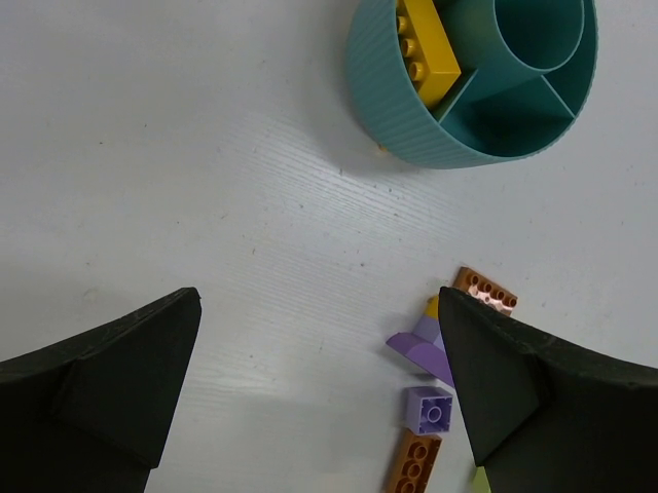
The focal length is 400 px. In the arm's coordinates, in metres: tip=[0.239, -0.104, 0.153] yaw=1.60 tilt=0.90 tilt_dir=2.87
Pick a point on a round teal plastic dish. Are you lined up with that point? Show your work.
Round teal plastic dish: at (411, 113)
Going straight down, the gripper lands at: (251, 267)
Gap right in the image ≈ 0.078 m
Gap up in the image ≈ 0.091 m
Image right, in the arm's axes = (cos(yaw), sin(yaw)) = (cos(1.60), sin(1.60)) = (-0.029, 1.000)
Image up, in the arm's axes = (-sin(yaw), cos(yaw)) = (-1.000, -0.029)
Move = gap right × image right + gap up × image up = 0.078 × (-0.029, 1.000) + 0.091 × (-1.000, -0.029) = (-0.093, 0.075) m
Target = tip + move = (0.239, -0.104) + (-0.093, 0.075) = (0.146, -0.029) m
Distance to move = √((-0.093)² + 0.075²) = 0.119 m
Lined up (within 0.02 m)? 0.119 ≥ 0.02, so no
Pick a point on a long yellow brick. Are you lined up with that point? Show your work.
Long yellow brick: at (427, 51)
Going straight down, the gripper lands at: (251, 267)
Gap right in the image ≈ 0.078 m
Gap up in the image ≈ 0.119 m
Image right, in the arm's axes = (cos(yaw), sin(yaw)) = (cos(1.60), sin(1.60)) = (-0.029, 1.000)
Image up, in the arm's axes = (-sin(yaw), cos(yaw)) = (-1.000, -0.029)
Move = gap right × image right + gap up × image up = 0.078 × (-0.029, 1.000) + 0.119 × (-1.000, -0.029) = (-0.121, 0.075) m
Target = tip + move = (0.239, -0.104) + (-0.121, 0.075) = (0.118, -0.029) m
Distance to move = √((-0.121)² + 0.075²) = 0.142 m
Lined up (within 0.02 m)? 0.142 ≥ 0.02, so no
